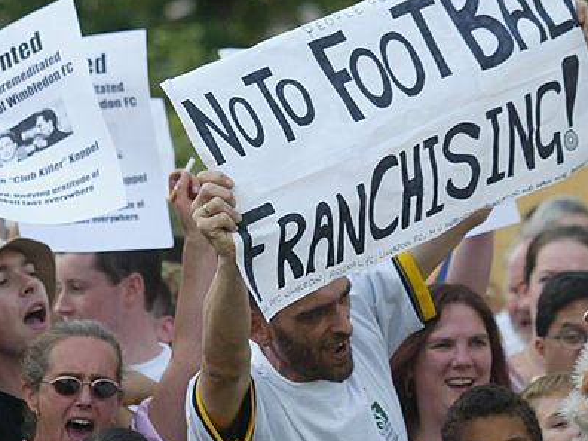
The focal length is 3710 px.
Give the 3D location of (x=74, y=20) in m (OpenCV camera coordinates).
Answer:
(-0.72, -0.66, 12.18)

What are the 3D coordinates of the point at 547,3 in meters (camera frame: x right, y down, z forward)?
(0.72, -0.62, 10.60)

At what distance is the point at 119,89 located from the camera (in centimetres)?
1294

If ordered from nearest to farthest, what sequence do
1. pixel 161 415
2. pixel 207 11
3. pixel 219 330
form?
pixel 219 330 < pixel 161 415 < pixel 207 11

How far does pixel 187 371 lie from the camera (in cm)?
1107

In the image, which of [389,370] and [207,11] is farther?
[207,11]

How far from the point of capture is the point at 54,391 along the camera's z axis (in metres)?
10.3

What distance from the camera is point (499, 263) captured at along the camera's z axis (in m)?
27.9

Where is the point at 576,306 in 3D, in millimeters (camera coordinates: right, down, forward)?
(955, 291, 12526)

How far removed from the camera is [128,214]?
12.9 m

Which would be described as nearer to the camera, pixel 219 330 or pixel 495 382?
pixel 219 330

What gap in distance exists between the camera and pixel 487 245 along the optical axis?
13.0 metres

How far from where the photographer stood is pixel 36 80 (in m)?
12.0

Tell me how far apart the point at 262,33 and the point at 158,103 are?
35.3m

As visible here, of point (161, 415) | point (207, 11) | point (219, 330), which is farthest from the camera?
point (207, 11)

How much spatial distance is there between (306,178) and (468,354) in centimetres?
176

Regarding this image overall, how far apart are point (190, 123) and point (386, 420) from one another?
1.06m

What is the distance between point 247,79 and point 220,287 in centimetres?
86

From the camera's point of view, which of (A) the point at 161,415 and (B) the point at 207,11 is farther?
(B) the point at 207,11

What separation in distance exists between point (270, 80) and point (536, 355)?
3.52 metres

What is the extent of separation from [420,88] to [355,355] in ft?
2.48

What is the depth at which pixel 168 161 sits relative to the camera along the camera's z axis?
14192 mm

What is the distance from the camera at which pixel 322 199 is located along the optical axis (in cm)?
964
